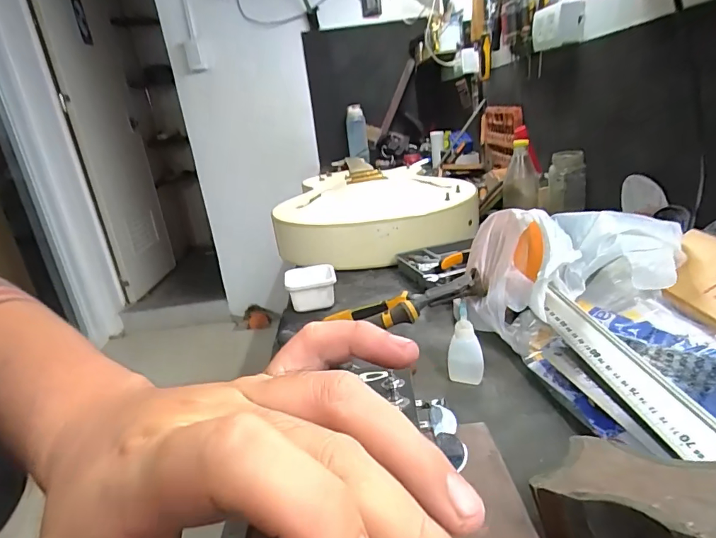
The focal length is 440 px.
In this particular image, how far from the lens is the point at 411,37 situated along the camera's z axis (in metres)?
1.749

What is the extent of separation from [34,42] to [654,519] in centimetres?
291.6

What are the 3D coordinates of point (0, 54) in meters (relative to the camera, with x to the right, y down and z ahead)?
(-1.705, -1.023, 2.111)

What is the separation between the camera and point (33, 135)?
2.204 metres

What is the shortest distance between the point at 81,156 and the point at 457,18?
1984mm

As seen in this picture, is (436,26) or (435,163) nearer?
(436,26)

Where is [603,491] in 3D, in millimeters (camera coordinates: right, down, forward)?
(126, 114, 227)

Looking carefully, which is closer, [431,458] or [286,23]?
[431,458]

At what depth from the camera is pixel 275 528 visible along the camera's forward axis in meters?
0.101

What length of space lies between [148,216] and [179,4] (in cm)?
112.3

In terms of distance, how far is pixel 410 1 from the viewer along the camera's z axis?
5.478 feet

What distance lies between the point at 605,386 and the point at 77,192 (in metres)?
2.599

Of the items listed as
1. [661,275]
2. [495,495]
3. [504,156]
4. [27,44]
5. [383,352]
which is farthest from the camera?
[27,44]

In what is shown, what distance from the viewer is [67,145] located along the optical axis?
2273 millimetres

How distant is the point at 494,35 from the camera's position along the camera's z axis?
1.103 m

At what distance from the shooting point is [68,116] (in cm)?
227.6

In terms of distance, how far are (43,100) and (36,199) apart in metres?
0.505

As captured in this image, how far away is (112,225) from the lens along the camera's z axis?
2.375 metres

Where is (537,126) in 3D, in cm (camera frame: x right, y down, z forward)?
(42.8, -34.0, 105.6)

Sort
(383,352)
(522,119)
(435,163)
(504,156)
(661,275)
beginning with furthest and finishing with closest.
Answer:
(435,163) → (504,156) → (522,119) → (661,275) → (383,352)

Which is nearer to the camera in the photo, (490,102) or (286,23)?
(490,102)

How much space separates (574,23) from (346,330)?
0.890 meters

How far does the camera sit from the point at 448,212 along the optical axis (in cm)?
76.4
